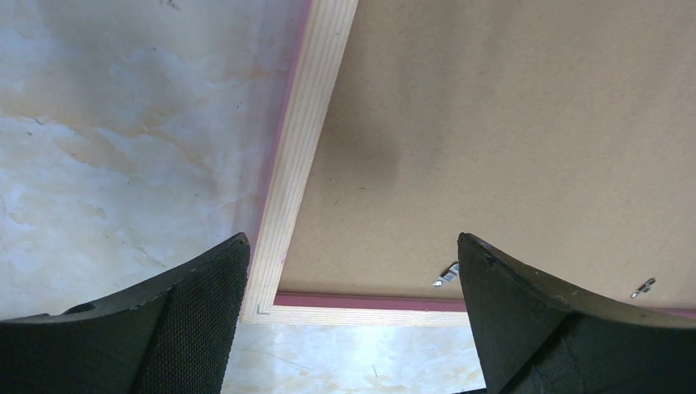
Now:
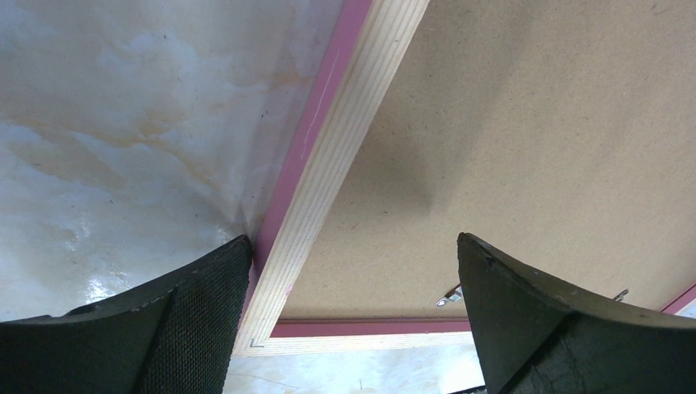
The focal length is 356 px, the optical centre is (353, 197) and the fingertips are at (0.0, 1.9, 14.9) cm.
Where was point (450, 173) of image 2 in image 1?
[418, 150]
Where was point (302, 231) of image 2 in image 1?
[286, 202]
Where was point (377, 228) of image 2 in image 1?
[358, 204]
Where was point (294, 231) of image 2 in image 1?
[279, 202]
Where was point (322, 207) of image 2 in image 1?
[300, 179]
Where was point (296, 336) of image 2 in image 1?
[298, 306]
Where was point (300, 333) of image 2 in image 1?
[302, 304]
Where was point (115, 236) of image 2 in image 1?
[135, 214]
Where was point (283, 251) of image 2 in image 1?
[272, 220]
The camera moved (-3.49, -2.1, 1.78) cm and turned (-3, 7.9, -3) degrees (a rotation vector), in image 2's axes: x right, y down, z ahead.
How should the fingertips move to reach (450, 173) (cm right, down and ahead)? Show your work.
Same point in image 1: (418, 150)
Lens distortion: small
Corrected for the turn = (418, 150) rotated by (3, -7.9, 3) degrees = (371, 134)
Parallax in x = 371 - 450 = -79 px
Pixels from centre = 371 - 353 = 18 px
Depth = (focal length × move right - pixels from centre × move ahead) / parallax = (356 × (-3.49) - 18 × 1.78) / (-79) = (-1242.44 - 32.04) / (-79) = -1274.48 / (-79) = 16.1 cm
Right of the camera = (x - centre x) × depth / focal length = (450 - 353) × 16.1 / 356 = 4.4 cm
Down from the camera = (y - centre y) × depth / focal length = (173 - 197) × 16.1 / 356 = -1.1 cm
Offset = (right, down, depth) - fingertips = (4.4, -1.1, 16.1) - (0.0, 1.9, 14.9) = (4.4, -3.0, 1.2) cm
Would closing now pinch that exact spot? no
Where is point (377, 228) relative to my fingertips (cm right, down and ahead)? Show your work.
Same point in image 1: (358, 204)
Lens distortion: small
Corrected for the turn = (358, 204) rotated by (3, -7.9, 3) degrees = (309, 184)
Parallax in x = 309 - 377 = -68 px
Pixels from centre = 309 - 353 = -44 px
Depth = (focal length × move right - pixels from centre × move ahead) / parallax = (356 × (-3.49) - (-44) × 1.78) / (-68) = (-1242.44 - (-78.32)) / (-68) = -1164.12 / (-68) = 17.1 cm
Right of the camera = (x - centre x) × depth / focal length = (377 - 353) × 17.1 / 356 = 1.2 cm
Down from the camera = (y - centre y) × depth / focal length = (228 - 197) × 17.1 / 356 = 1.5 cm
Offset = (right, down, depth) - fingertips = (1.2, 1.5, 17.1) - (0.0, 1.9, 14.9) = (1.2, -0.4, 2.2) cm
Would closing now pinch that exact spot? no
